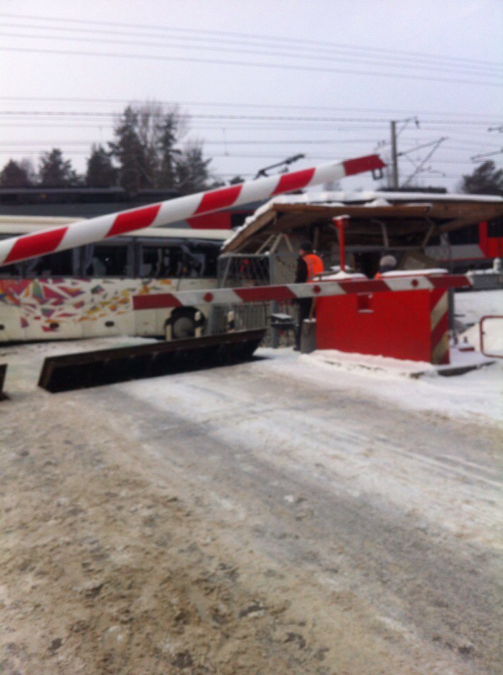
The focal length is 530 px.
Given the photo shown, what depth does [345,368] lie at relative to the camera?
22.4 ft

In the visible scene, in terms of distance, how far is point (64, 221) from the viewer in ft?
46.2

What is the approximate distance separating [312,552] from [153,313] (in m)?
12.3

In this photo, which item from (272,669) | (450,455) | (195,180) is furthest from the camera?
(195,180)

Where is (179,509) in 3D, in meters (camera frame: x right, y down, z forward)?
(-0.38, 0.91, 2.77)

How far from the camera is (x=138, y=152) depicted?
42.6 metres

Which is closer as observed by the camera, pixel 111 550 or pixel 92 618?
pixel 92 618

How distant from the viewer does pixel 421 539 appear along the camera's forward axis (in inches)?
95.6

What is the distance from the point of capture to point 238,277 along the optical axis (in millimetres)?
12609

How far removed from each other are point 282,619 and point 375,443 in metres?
2.15

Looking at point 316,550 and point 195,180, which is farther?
point 195,180

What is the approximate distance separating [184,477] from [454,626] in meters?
1.81

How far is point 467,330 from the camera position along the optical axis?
11180mm

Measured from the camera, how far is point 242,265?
482 inches

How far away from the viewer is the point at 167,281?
14.6 metres

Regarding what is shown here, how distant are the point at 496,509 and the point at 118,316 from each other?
12.3m

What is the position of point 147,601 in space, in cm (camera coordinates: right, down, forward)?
(-39, 99, 197)

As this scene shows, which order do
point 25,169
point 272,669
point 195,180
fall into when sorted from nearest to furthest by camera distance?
point 272,669, point 25,169, point 195,180

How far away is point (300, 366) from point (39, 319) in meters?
8.40

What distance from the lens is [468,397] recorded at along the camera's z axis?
5.18 m

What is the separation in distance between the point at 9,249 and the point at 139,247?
11550 mm

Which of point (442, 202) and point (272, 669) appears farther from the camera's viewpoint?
point (442, 202)

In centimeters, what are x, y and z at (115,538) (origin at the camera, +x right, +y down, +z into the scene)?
(-64, 94, 246)
